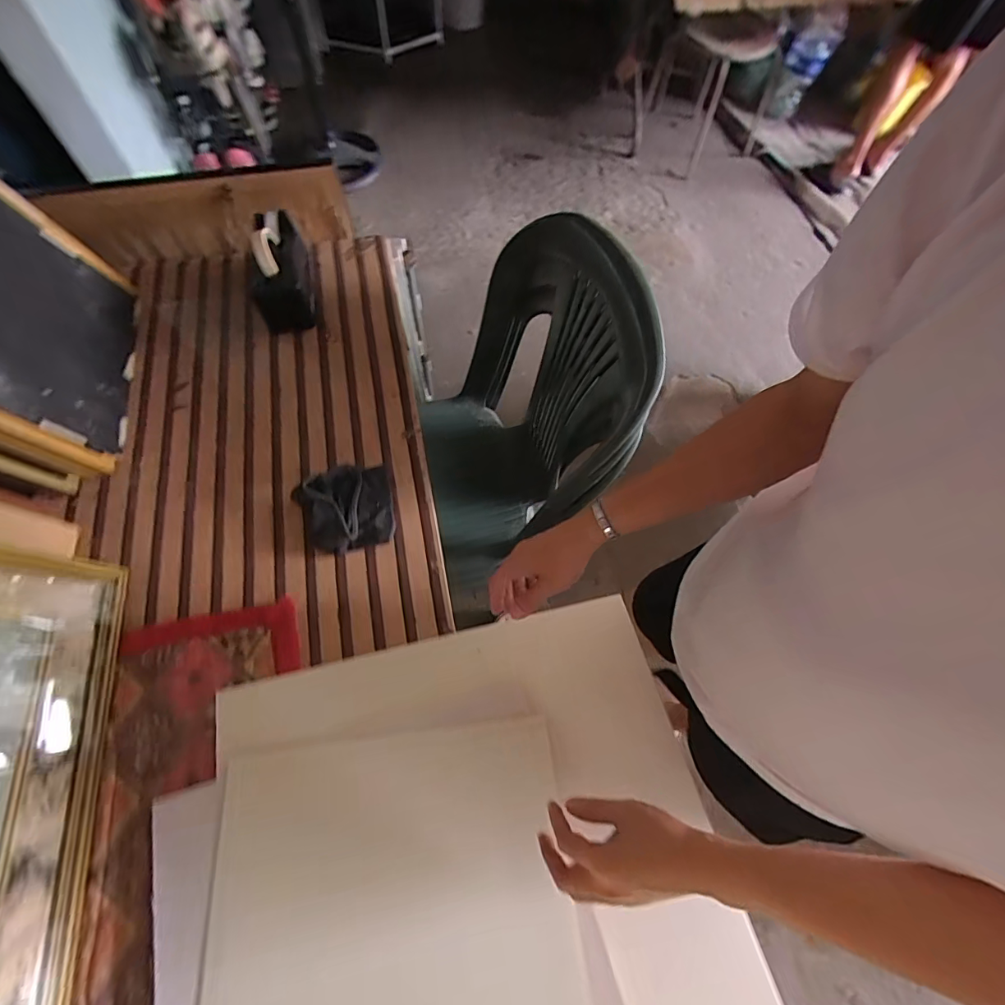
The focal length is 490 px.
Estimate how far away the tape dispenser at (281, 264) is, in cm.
81.6
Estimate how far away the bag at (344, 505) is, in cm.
69.0
